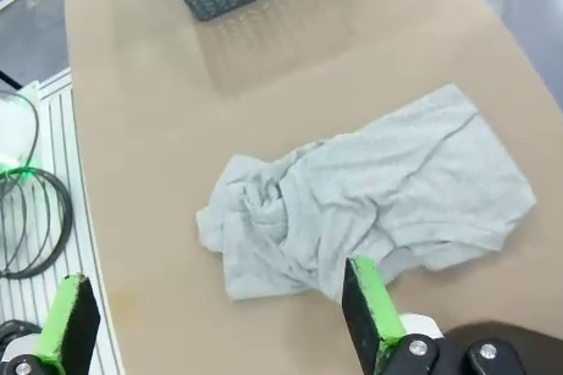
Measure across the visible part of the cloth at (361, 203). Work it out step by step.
Actual size: about 16.4 cm
Edges: (339, 135), (388, 281)
Size in the image = sqrt((388 - 339)^2 + (281 - 135)^2) = 154 px
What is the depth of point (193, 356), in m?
0.466
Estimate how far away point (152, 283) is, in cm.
51.1
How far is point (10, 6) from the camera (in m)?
2.272
